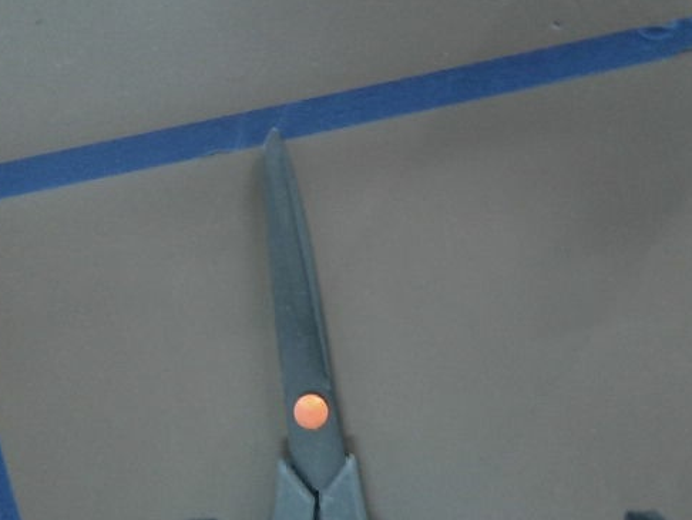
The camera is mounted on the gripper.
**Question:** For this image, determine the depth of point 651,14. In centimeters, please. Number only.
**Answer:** 18.9

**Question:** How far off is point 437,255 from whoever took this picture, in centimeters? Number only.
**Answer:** 19.4

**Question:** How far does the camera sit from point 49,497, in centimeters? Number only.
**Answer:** 20.2

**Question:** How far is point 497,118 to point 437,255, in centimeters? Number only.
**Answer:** 4.3

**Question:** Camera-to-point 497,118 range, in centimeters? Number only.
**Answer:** 19.2

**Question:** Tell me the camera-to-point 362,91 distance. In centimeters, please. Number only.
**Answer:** 19.3

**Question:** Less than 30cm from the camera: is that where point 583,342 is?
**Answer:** Yes

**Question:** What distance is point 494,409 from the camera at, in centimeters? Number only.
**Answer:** 19.6

